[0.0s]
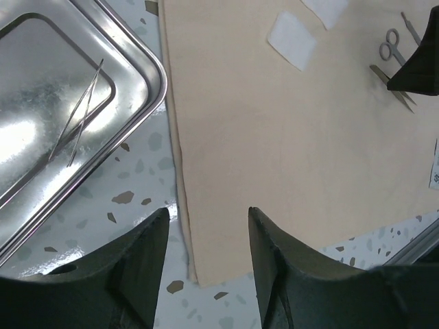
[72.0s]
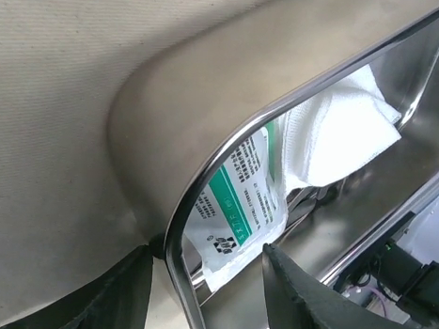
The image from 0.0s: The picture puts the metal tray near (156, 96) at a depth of 26.5 cm.
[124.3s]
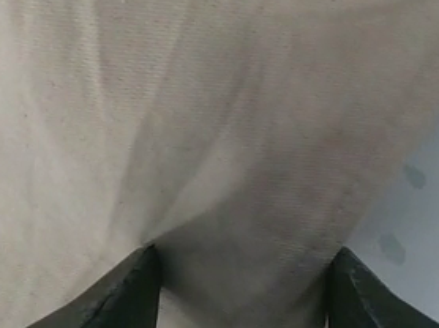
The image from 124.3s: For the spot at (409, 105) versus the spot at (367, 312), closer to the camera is the spot at (367, 312).
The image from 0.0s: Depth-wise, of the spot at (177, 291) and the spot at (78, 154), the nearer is the spot at (78, 154).
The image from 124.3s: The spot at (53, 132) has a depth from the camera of 17.0 cm.
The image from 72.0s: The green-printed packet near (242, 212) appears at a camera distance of 15.1 cm.
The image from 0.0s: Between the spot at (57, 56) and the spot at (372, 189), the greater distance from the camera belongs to the spot at (372, 189).
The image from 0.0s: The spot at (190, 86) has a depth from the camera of 28.0 cm.
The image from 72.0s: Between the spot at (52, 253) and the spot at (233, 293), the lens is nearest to the spot at (52, 253).
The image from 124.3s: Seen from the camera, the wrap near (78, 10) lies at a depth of 15.5 cm.
